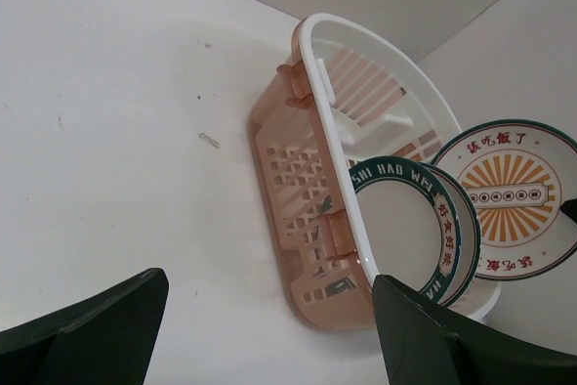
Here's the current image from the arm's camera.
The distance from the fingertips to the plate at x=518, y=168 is 443 millimetres.
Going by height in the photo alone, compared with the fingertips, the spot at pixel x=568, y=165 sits higher.
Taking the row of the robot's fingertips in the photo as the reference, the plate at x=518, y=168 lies above it.
